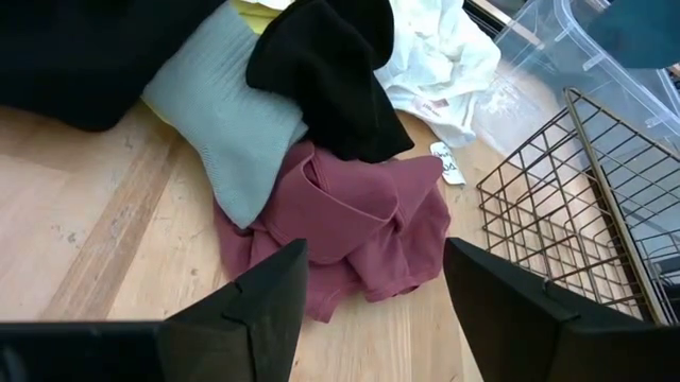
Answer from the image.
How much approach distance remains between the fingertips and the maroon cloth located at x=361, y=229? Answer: 3.1 in
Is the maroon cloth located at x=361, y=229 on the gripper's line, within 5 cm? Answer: yes
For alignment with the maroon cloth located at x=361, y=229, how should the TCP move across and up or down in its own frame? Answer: right 0.1 in and down 1.3 in
